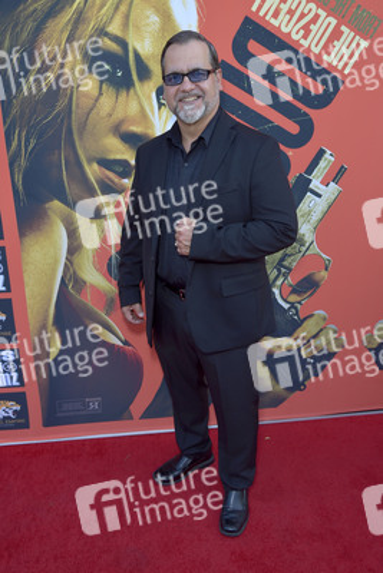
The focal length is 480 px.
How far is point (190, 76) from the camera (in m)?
1.433
